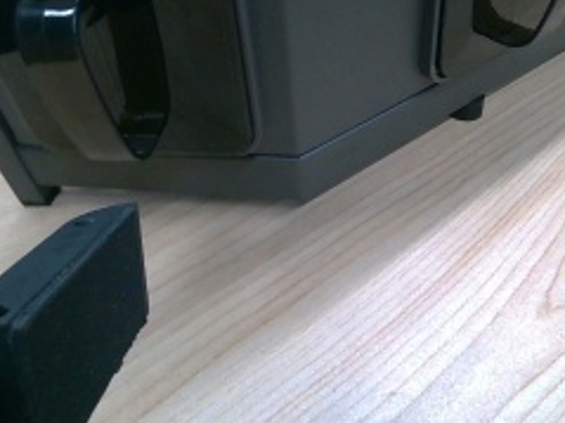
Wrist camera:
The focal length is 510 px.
### what depth is pixel (265, 64) at
9.1 cm.

### Which of the two, pixel (504, 187) or pixel (176, 72), is further from the camera?
Pixel (504, 187).

### Check if pixel (197, 360) is closer to camera than pixel (176, 225).
Yes.

### How far does pixel (176, 72) sit from pixel (521, 232)?
7.7 cm.

### What distance is pixel (521, 232) from the camera at?
10.7 cm.

### Camera-to-pixel (265, 185) range?
11.4 cm.

